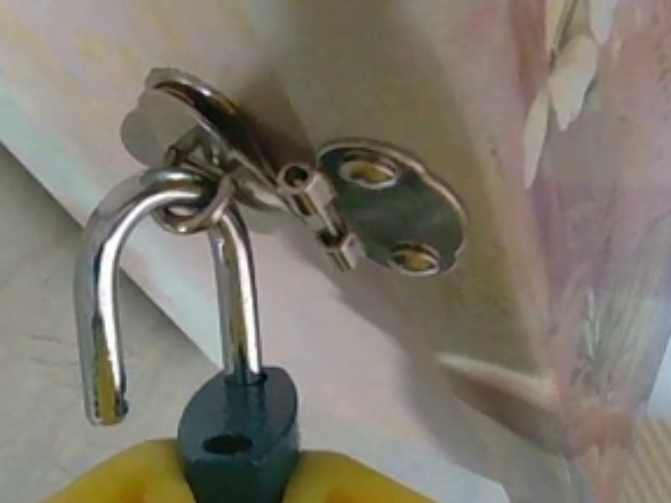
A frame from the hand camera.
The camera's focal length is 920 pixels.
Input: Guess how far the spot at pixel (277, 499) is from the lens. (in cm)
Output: Somewhere near 8.3 cm.
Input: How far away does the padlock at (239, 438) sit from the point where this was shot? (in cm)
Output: The padlock at (239, 438) sits about 8.7 cm away.
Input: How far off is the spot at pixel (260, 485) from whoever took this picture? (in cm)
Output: The depth is 8.2 cm.
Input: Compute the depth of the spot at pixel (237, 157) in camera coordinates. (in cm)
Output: It's 8.9 cm away.
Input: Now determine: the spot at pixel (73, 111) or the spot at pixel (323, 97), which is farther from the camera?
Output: The spot at pixel (73, 111) sits farther back.
